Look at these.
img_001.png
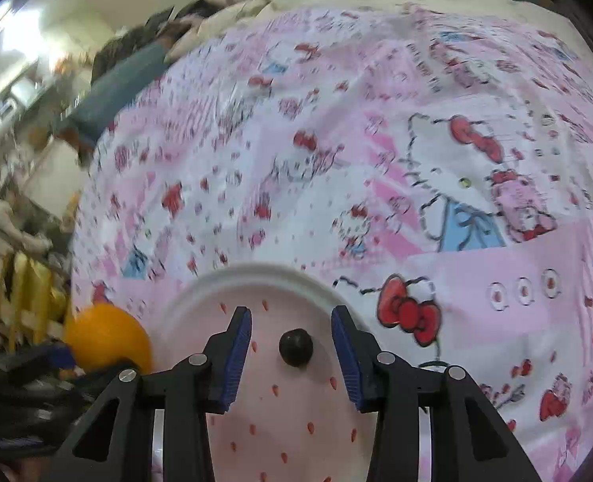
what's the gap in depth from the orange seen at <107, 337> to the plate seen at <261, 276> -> 6.1 cm farther.
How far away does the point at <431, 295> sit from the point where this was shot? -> Depth: 12.5 cm.
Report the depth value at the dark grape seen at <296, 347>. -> About 14.2 cm from the camera.
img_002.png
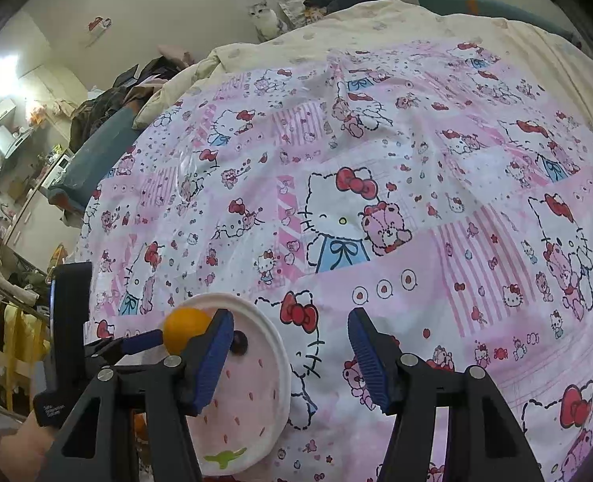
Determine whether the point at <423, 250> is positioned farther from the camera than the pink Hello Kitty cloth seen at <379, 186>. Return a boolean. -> False
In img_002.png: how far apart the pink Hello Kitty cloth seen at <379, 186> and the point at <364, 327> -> About 19.8 cm, straight-line.
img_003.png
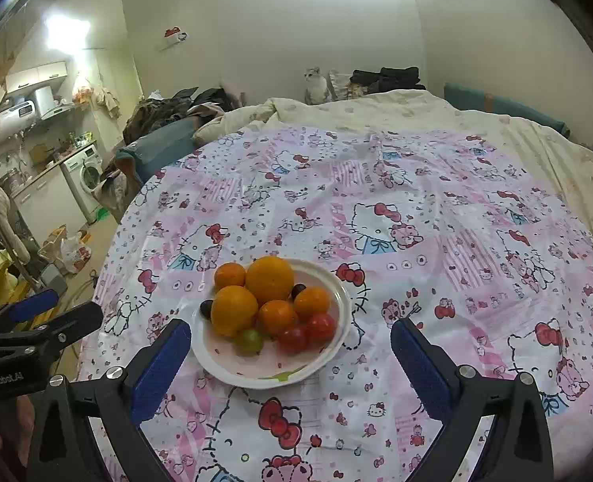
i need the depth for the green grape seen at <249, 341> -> 25.6 cm or so.
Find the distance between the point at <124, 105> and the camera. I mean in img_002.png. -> 60.7 cm.
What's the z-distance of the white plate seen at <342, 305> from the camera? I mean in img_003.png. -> Its depth is about 27.8 cm.
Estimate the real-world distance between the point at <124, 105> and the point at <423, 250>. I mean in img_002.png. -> Approximately 96.2 cm.
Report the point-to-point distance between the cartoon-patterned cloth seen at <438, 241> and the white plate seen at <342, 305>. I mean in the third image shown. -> Roughly 18.0 cm.
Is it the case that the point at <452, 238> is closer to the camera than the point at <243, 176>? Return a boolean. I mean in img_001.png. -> True
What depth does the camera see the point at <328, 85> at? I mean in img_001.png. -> Maybe 26.1 cm.
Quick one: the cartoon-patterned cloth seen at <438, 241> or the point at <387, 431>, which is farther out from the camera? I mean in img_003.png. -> The cartoon-patterned cloth seen at <438, 241> is further away.
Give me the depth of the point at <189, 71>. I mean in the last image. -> I'd say 121.3 cm.
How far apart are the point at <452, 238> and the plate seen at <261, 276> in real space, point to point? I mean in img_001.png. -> ~13.0 cm
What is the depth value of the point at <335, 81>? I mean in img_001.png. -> The camera is 25.8 cm from the point at <335, 81>.
